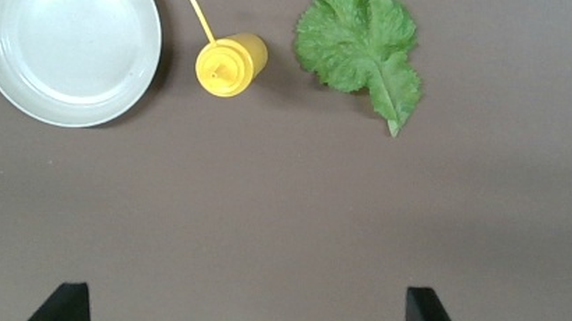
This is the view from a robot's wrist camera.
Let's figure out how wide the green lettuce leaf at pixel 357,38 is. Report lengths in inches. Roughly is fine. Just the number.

6

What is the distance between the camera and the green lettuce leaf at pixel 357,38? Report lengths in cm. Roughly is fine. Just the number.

56

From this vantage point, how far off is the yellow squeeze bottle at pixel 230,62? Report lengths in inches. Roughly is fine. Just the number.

17

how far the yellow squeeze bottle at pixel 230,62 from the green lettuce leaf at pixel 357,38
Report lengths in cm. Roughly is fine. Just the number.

18

